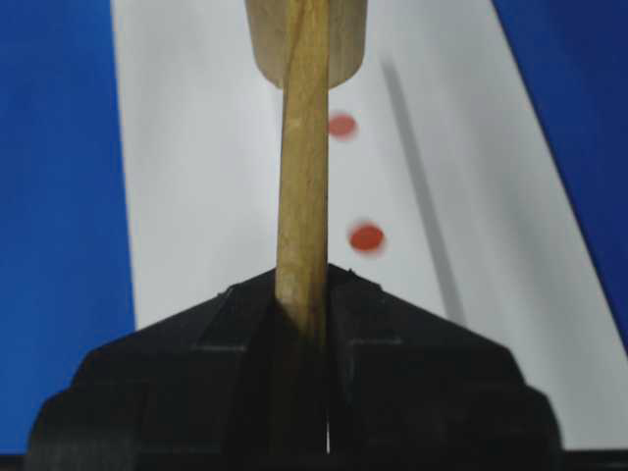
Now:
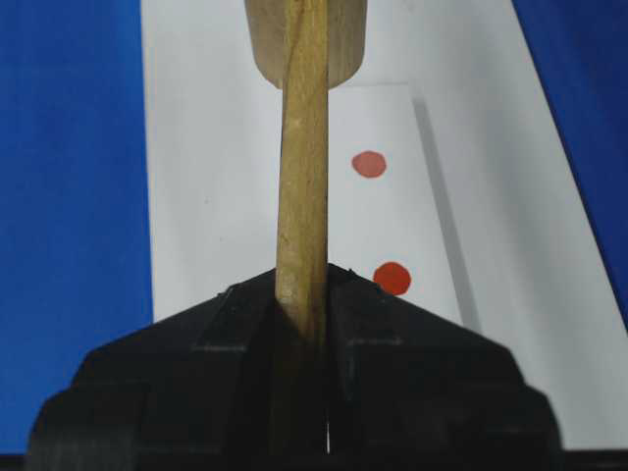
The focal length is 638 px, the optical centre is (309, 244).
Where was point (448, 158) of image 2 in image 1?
[421, 122]
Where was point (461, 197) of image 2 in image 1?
[434, 160]
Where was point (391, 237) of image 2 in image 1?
[364, 199]
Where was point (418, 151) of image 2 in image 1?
[390, 115]
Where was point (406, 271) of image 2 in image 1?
[381, 230]
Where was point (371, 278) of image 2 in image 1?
[346, 238]
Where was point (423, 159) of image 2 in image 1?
[395, 122]
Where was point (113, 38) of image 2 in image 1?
[86, 15]
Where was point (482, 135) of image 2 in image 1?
[453, 99]
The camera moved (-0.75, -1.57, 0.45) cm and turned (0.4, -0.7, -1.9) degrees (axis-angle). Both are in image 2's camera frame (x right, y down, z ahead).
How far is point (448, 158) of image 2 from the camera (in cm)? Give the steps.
In image 1: (421, 122)
Lens distortion: small
With the camera's turn undone = (421, 122) rotated by (-0.4, 0.7, 1.9) degrees = (433, 130)
Disparity in y = 130 − 158 = -28 px
Pixels from centre = 130 − 244 = -114 px
Depth = (focal length × move down − pixels from centre × move ahead) / disparity = (638 × (-1.57) − (-114) × 0.45) / (-28) = (-1001.66 − (-51.3)) / (-28) = -950.36 / (-28) = 33.9 cm
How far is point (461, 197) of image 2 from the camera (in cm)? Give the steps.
In image 1: (434, 160)
Lens distortion: small
With the camera's turn undone = (434, 160) rotated by (-0.4, 0.7, 1.9) degrees = (445, 169)
Disparity in y = 169 − 197 = -28 px
Pixels from centre = 169 − 244 = -75 px
Depth = (focal length × move down − pixels from centre × move ahead) / disparity = (638 × (-1.57) − (-75) × 0.45) / (-28) = (-1001.66 − (-33.75)) / (-28) = -967.91 / (-28) = 34.6 cm
